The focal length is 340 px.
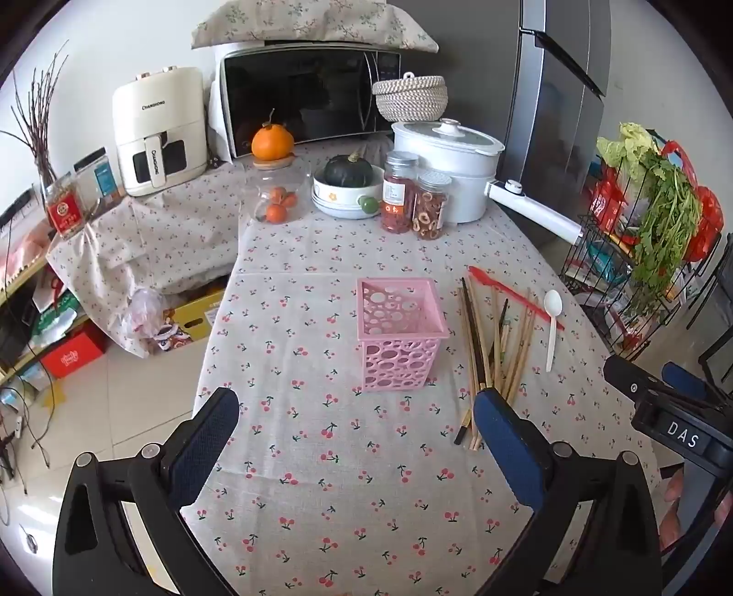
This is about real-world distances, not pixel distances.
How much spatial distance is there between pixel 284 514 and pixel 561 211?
1404 millimetres

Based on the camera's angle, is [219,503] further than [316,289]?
No

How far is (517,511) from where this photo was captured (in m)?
0.19

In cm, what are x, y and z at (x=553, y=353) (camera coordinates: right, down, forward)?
(27.3, 6.1, 32.3)

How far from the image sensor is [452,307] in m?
0.39

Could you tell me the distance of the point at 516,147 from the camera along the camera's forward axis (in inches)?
22.33

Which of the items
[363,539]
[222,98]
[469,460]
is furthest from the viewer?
[222,98]

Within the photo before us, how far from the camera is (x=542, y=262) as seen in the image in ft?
1.56

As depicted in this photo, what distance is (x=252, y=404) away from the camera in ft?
0.94

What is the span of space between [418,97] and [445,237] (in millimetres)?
308

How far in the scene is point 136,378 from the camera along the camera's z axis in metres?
0.61

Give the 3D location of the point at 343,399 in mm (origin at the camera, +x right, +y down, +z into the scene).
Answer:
(-16, 97, 295)

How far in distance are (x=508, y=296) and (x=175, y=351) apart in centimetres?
83.2

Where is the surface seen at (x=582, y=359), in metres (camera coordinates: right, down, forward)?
(0.336, 0.074, 0.317)

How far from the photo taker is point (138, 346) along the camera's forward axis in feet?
2.00

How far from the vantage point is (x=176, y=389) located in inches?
24.04

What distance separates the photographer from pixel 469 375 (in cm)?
30.8

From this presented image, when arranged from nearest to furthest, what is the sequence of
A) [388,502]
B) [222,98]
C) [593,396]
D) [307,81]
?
[388,502]
[593,396]
[222,98]
[307,81]

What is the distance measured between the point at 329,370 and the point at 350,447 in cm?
9.5

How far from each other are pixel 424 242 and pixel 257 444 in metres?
0.43

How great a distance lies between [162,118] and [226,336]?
0.51 metres

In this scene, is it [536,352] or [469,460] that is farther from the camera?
[536,352]

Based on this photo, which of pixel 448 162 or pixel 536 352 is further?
pixel 448 162
